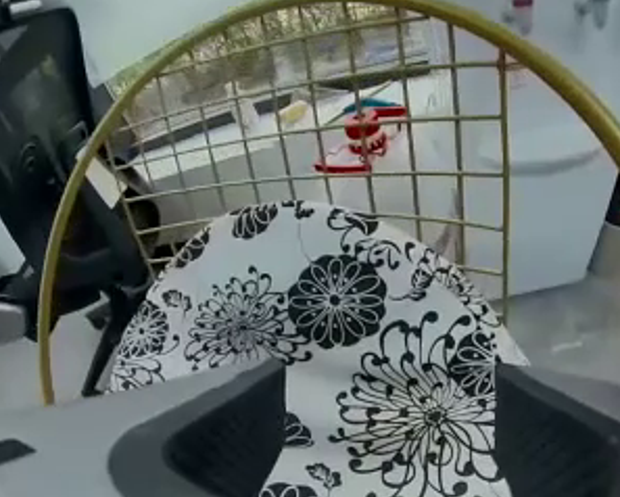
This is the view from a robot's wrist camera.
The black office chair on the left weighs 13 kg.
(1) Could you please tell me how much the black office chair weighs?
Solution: 13 kg
(2) From the camera, how far is the cushion at pixel column 332, row 362?
Solution: approx. 26.5 centimeters
(3) what is distance between pixel column 589, row 166 and the cushion at pixel column 332, row 362
Solution: approx. 49.8 centimeters
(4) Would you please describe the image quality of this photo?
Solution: The photo is well lit but somewhat soft and blurry, especially in the background.
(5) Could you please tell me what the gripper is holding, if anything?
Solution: Nothing that can be seen
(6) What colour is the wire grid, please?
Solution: Gold
(7) Tell me how far into the scene pixel column 491, row 345 sits, measured from the camera.
Solution: approx. 19.7 centimeters
